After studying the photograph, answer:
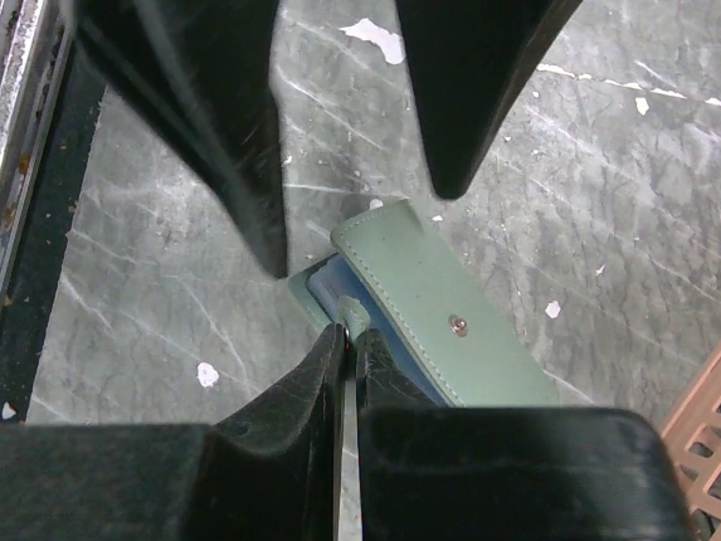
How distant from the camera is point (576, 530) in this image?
1.14 inches

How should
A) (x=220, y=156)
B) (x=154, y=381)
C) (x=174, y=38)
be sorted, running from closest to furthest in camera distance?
(x=174, y=38), (x=220, y=156), (x=154, y=381)

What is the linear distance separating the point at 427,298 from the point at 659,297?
132 mm

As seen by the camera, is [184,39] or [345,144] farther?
[345,144]

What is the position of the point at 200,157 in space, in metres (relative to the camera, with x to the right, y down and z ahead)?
(-0.036, -0.025, 0.111)

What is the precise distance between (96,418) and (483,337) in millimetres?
168

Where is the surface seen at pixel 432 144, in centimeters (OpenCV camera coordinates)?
(2.5, -4.4, 17.2)

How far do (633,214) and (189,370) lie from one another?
0.718 feet

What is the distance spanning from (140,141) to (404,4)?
138 mm

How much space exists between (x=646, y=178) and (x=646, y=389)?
10.1 centimetres

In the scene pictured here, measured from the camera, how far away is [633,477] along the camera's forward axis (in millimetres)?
31

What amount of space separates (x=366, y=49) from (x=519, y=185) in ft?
0.321

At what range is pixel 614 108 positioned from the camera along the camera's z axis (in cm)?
23.9

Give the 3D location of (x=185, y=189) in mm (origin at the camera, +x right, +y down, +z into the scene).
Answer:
(-80, -37, 228)

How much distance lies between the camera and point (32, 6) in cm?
23.5

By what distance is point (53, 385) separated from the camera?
0.708 feet

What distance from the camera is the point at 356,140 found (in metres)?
0.233

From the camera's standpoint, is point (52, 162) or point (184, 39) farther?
point (52, 162)

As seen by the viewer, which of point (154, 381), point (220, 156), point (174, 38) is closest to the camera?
point (174, 38)

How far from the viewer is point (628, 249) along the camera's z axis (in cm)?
23.1

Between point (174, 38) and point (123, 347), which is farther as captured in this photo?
point (123, 347)

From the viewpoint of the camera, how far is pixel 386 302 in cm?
15.6

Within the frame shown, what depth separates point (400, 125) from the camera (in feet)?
0.769
